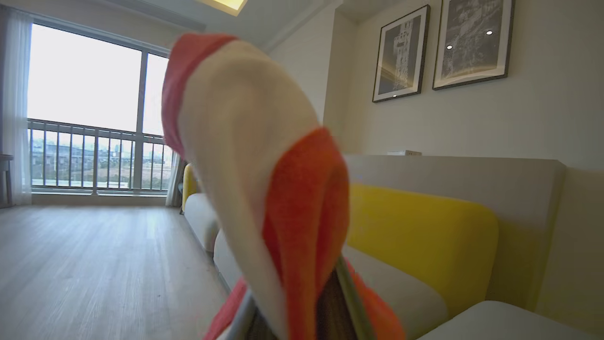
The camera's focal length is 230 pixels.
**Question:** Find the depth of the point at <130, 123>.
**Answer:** About 3.057 m from the camera.

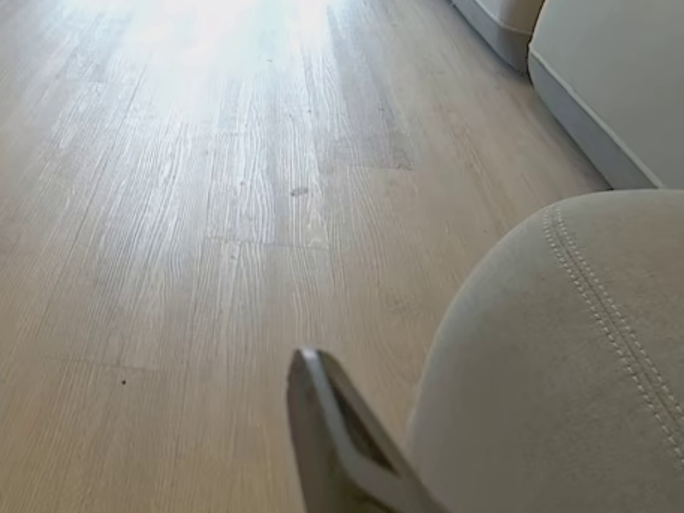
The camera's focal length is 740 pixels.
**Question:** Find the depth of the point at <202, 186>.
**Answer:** About 1.192 m from the camera.

